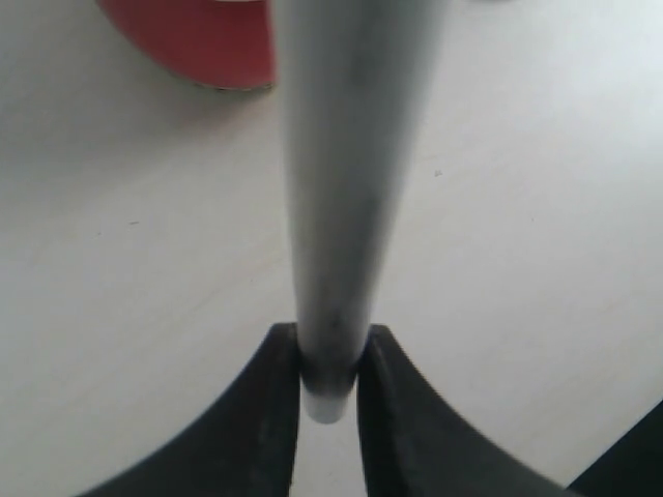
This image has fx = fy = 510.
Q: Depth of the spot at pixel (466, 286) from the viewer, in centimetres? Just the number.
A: 29.6
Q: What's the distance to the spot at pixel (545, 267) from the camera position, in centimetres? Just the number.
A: 30.5
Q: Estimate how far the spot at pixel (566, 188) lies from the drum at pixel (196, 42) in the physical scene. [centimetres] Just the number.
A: 22.9
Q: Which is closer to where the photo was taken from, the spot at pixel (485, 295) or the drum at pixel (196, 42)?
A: drum at pixel (196, 42)
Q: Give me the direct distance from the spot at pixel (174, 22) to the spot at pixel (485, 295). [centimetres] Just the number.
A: 21.6
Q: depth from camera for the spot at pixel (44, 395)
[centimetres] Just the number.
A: 25.6
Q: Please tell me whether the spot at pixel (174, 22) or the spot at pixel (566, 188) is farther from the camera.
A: spot at pixel (566, 188)
